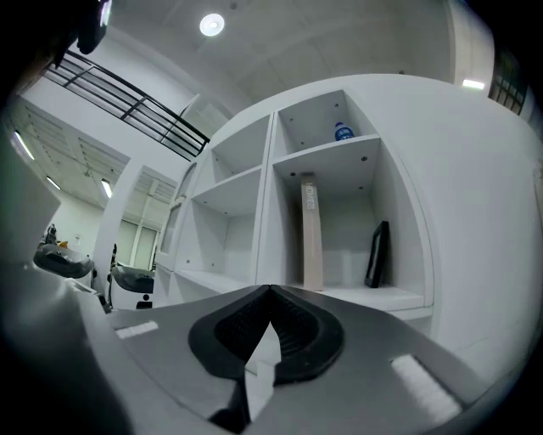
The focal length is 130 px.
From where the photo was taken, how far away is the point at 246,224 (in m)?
0.64

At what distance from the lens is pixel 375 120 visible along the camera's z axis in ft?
0.69

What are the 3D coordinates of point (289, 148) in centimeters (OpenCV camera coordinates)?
(7.4, -27.8, 47.0)

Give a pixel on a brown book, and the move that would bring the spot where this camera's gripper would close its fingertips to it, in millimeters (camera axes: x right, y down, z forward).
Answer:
[311,233], offset (94, -21, 162)

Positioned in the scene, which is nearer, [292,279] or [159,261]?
[292,279]

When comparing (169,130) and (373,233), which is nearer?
(373,233)

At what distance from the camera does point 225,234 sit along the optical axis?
26.82 inches

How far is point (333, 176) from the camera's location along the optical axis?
33.5 centimetres

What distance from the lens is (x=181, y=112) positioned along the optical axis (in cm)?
219.6

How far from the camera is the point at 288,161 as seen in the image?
308 mm

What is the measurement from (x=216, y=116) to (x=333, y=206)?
3974 millimetres

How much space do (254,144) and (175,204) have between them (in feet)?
1.76

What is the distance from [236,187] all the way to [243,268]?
36.1 cm

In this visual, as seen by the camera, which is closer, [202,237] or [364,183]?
[364,183]

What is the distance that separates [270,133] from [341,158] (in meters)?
0.25

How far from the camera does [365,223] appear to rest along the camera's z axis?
368 mm

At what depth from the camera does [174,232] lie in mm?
481

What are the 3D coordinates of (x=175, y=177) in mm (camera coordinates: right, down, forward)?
(-1500, -643, 1679)
